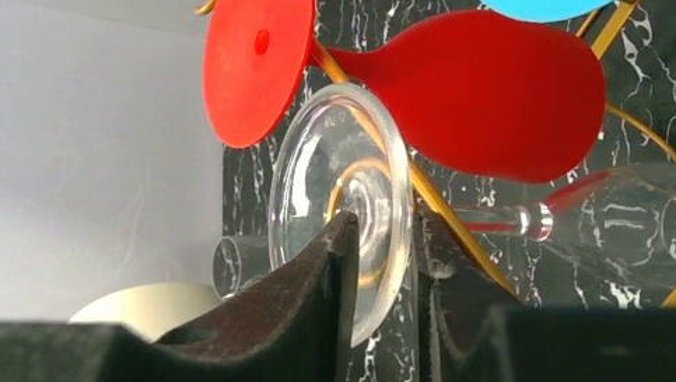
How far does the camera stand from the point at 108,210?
958 millimetres

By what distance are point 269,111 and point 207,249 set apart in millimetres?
867

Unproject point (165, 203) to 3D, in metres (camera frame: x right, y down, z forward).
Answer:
(-0.269, 0.018, 1.005)

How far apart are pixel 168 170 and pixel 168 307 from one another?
0.282m

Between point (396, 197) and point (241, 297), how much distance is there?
0.062 metres

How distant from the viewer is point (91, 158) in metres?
0.950

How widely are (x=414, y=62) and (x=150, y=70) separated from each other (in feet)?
2.766

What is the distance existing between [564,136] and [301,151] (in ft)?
0.478

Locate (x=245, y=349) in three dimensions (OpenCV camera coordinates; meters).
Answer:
(-0.010, 0.017, 0.067)

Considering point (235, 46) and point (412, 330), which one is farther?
point (412, 330)

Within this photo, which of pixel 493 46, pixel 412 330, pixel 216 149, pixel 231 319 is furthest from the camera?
pixel 216 149

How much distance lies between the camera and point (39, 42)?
0.924m

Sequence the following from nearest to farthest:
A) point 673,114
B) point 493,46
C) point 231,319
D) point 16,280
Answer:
point 231,319 < point 493,46 < point 673,114 < point 16,280

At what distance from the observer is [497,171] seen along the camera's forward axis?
27.4 centimetres

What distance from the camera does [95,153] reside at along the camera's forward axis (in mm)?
954

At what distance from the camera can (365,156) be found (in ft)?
0.524

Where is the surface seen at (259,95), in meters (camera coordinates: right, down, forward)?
(-0.026, -0.032, 0.207)

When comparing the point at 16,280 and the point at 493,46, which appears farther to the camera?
the point at 16,280

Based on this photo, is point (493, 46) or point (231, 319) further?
point (493, 46)

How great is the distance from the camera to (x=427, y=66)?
0.247 m

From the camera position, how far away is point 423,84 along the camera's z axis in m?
0.245

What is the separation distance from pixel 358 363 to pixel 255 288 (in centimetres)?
64.2

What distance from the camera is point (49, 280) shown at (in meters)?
0.908
